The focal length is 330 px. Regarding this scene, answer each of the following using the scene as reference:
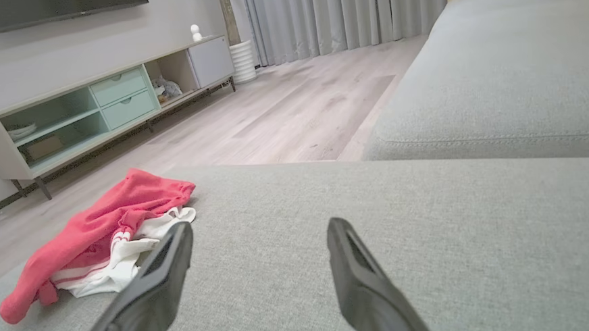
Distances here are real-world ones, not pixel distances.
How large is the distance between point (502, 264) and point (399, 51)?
3029mm

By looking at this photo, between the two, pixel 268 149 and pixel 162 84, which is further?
pixel 162 84

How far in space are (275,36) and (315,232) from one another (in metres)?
3.930

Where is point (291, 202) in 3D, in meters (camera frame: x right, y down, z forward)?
(-0.003, 0.039, 0.343)

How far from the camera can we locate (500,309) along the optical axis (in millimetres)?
184

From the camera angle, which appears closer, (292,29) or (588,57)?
(588,57)

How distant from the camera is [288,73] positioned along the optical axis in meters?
3.305

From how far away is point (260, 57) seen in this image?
13.427 ft

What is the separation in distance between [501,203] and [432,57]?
69.3cm

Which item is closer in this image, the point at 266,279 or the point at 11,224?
the point at 266,279

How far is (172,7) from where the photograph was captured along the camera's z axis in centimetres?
293.0

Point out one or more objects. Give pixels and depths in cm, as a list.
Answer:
- media cabinet (92,117): 200.0 cm

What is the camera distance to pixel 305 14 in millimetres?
3714

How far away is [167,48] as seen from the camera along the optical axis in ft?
9.390

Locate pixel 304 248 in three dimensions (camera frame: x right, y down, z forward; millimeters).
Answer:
(8, 68, 269)

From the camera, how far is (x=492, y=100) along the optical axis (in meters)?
0.543

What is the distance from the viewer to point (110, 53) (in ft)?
7.821

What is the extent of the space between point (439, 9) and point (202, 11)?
2.155 meters
